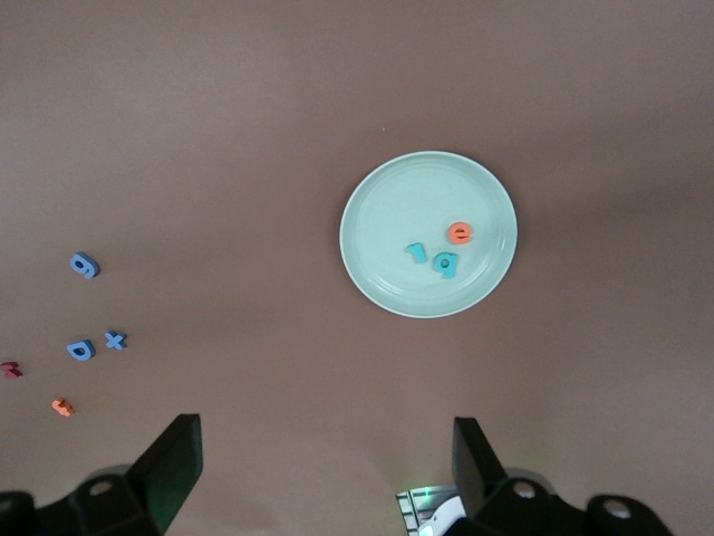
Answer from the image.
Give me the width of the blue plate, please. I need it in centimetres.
19.6
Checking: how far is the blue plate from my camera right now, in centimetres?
49.4
